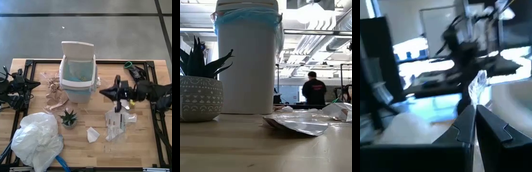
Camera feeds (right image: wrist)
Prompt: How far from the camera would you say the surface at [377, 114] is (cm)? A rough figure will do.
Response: I'd say 63 centimetres.

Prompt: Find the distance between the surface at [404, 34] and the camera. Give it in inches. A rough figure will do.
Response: Somewhere near 87 inches.

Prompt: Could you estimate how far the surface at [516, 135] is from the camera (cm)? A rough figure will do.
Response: The camera is 6 centimetres from the surface at [516, 135].

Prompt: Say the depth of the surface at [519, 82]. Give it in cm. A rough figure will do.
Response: Estimated at 31 centimetres.

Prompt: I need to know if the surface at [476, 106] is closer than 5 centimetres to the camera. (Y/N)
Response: N.

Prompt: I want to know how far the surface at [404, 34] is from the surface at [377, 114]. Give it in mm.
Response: My estimate is 1801 millimetres.

